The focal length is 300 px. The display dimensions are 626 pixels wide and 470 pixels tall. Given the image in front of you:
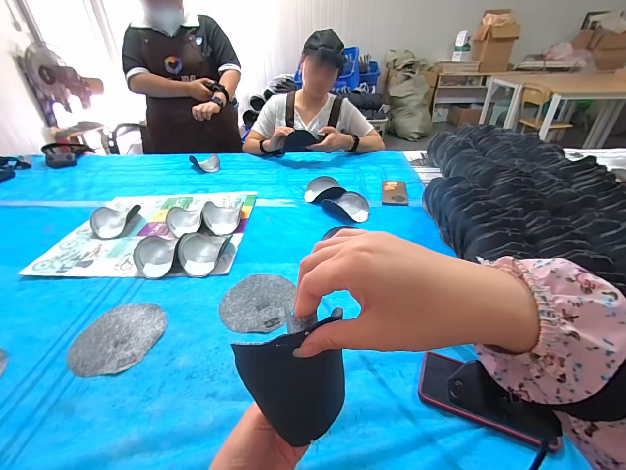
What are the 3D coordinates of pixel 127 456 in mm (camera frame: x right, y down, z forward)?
(-232, 277, 375)

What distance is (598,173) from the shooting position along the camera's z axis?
2.267 ft

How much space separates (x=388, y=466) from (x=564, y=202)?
2.032 ft

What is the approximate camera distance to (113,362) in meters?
0.48

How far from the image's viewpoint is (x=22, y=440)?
1.308ft

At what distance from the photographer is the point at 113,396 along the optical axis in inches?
17.37

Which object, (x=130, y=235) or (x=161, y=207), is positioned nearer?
(x=130, y=235)

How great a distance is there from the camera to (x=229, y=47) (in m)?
1.37

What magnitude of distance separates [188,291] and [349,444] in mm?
408

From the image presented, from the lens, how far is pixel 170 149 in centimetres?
149.6

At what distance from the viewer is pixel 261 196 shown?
965 millimetres

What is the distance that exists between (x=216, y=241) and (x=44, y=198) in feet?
2.53

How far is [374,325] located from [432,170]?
3.378 feet

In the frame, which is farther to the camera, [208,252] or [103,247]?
[103,247]

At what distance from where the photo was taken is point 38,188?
1.11m

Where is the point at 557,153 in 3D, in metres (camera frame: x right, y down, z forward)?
(0.673, -0.225, 0.818)

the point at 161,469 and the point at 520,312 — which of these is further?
the point at 161,469

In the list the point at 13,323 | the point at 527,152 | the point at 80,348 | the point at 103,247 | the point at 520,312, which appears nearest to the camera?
the point at 520,312

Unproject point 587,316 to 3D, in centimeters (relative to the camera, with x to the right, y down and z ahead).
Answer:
(14.0, 4.2, 15.3)

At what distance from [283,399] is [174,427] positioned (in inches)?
9.32

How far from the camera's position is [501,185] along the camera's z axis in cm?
68.2

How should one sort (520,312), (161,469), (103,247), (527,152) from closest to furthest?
(520,312)
(161,469)
(103,247)
(527,152)

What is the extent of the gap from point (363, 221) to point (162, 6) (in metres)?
1.19
